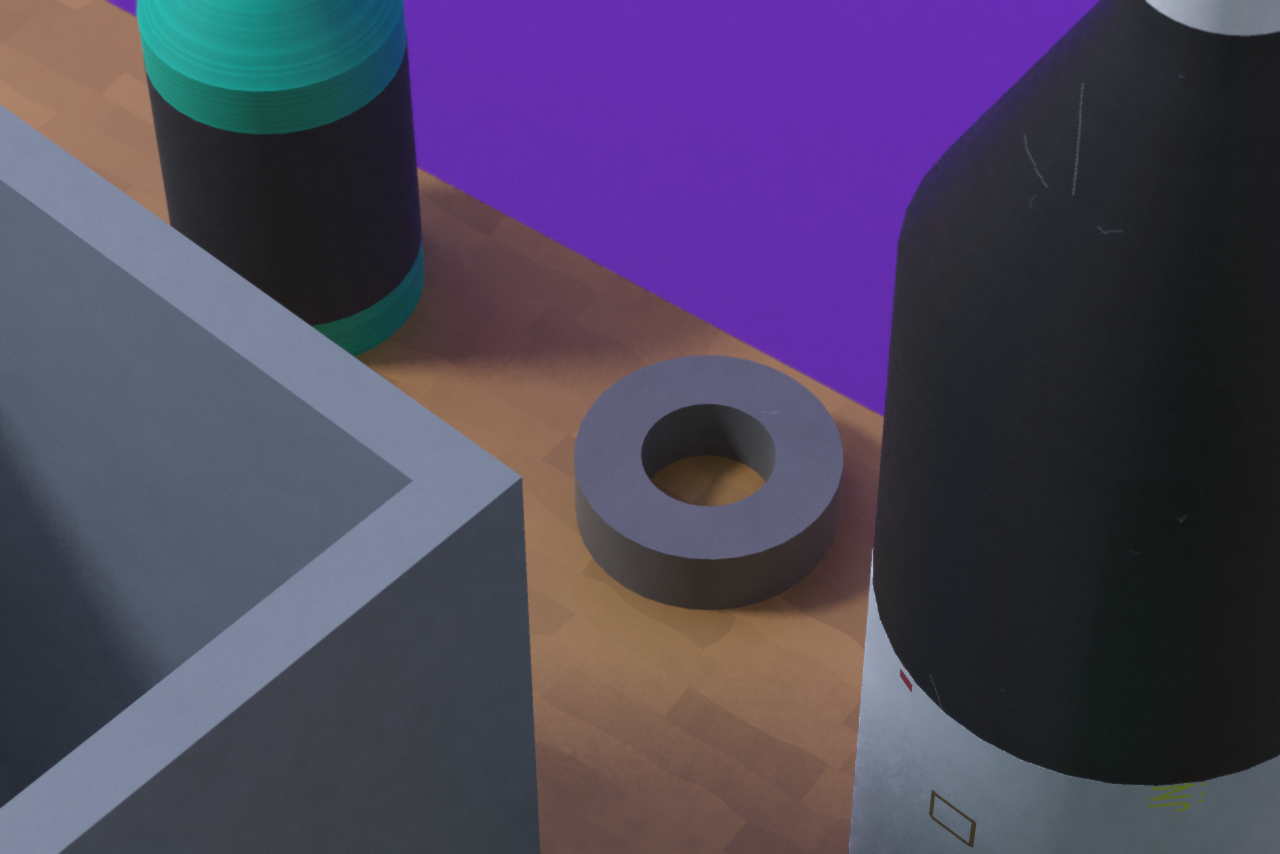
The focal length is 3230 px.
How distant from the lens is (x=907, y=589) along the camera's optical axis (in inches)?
21.18

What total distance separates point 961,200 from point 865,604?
275mm

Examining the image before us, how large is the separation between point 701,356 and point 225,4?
14.4cm

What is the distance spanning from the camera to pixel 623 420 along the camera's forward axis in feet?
2.527

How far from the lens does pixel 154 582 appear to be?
1.952 ft

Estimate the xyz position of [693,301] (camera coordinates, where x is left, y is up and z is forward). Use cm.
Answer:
(-2.1, 5.0, 129.5)

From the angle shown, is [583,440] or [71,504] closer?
[71,504]

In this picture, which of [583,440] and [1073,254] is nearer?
[1073,254]

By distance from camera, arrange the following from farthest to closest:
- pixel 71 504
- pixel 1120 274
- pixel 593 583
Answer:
1. pixel 593 583
2. pixel 71 504
3. pixel 1120 274

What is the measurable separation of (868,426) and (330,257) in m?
0.138

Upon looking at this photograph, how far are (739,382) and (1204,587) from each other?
0.291 metres

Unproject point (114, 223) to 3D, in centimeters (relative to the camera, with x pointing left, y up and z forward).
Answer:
(8.7, 3.4, 53.2)

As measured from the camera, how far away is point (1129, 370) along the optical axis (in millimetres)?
473

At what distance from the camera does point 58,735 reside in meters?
0.685

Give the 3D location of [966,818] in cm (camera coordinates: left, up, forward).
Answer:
(-5.7, -6.8, 56.1)

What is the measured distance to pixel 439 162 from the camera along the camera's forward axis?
1.345 meters

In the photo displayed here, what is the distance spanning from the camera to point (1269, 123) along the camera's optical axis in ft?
1.504

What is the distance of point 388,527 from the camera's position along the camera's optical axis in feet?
1.604

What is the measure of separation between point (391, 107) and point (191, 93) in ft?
0.161

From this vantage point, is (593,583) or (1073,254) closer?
(1073,254)

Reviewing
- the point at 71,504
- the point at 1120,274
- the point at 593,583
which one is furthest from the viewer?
the point at 593,583

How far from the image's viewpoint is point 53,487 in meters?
0.603

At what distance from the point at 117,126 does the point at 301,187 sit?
0.404ft
